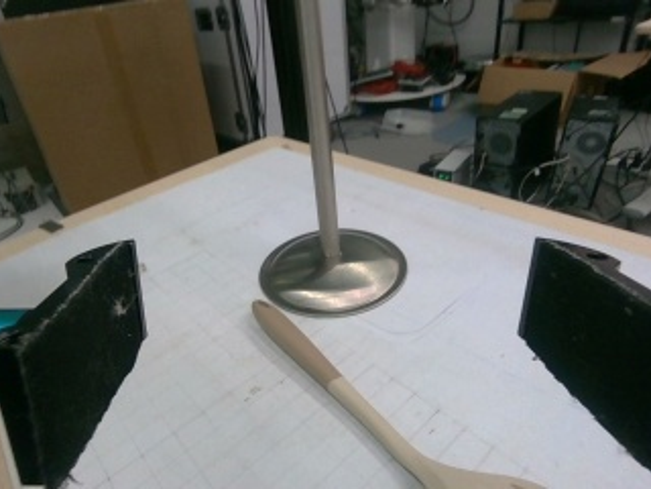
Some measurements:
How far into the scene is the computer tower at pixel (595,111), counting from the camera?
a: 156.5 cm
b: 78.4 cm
a: 156.5 cm
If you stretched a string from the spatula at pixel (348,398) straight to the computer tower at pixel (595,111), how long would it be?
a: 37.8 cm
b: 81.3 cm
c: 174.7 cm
c: 174.7 cm
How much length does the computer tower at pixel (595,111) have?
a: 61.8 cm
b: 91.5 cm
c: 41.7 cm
c: 41.7 cm
